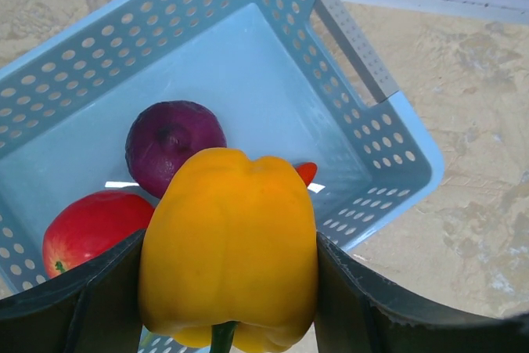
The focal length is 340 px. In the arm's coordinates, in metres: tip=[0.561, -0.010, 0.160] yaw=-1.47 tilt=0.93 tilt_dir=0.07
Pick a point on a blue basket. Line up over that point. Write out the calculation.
Blue basket: pixel (397, 141)
Going straight down, the gripper lands at: (231, 236)
Offset right in the image ≈ 0.113 m
Offset up in the image ≈ 0.060 m
Image right, in the arm's axes = (cos(yaw), sin(yaw)) = (cos(-1.47), sin(-1.47)) = (0.101, -0.995)
Image up, in the arm's axes = (-sin(yaw), cos(yaw)) = (0.995, 0.101)
Move = offset right × image right + offset up × image up = 0.113 × (0.101, -0.995) + 0.060 × (0.995, 0.101) = (0.071, -0.106) m
Target = tip + move = (0.561, -0.010) + (0.071, -0.106) = (0.632, -0.116) m
Length of the move = √(0.071² + (-0.106)²) = 0.128 m
Lined up before the move (within 0.02 m)? 0.128 ≥ 0.02, so no
